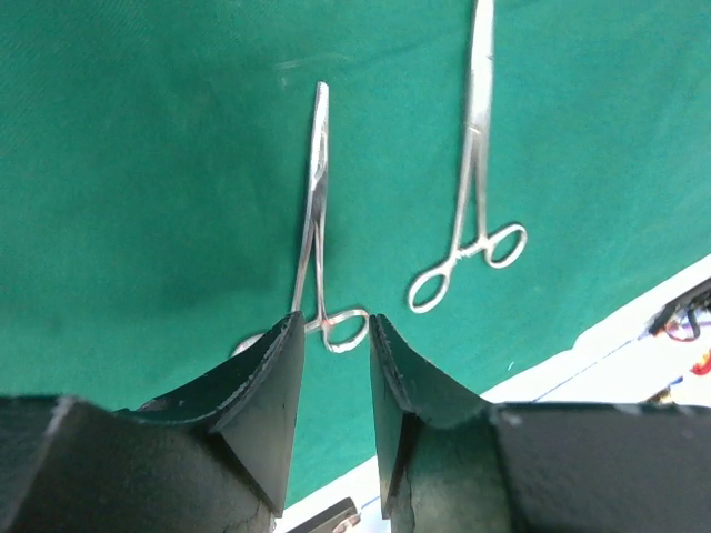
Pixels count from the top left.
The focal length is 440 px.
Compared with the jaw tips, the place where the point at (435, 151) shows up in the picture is higher.
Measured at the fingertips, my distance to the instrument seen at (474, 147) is 8.1 cm.
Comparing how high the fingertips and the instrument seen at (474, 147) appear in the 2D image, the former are lower.
